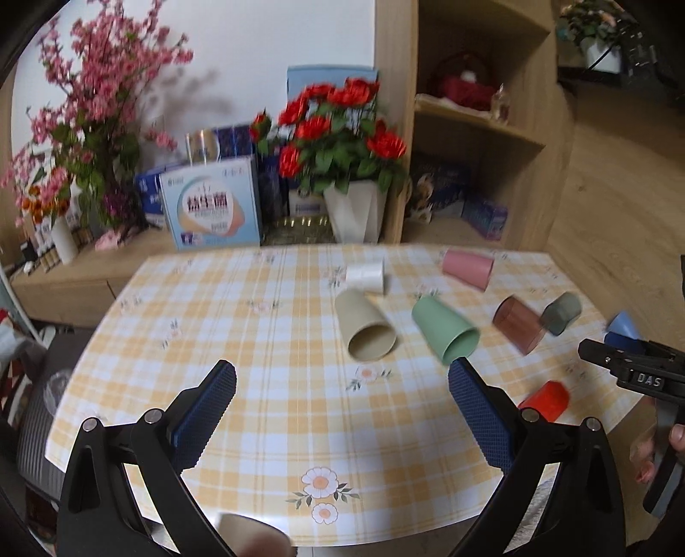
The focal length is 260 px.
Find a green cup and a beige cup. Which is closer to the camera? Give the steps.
Green cup: at (450, 335), depth ~ 32.8 cm
Beige cup: at (369, 337), depth ~ 39.3 cm
Compare the depths: 32.8 < 39.3
Answer: green cup
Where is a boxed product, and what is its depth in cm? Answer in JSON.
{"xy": [210, 202], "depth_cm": 61.8}
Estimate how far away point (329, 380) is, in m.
0.34
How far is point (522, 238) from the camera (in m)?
0.66
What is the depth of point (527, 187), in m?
0.60
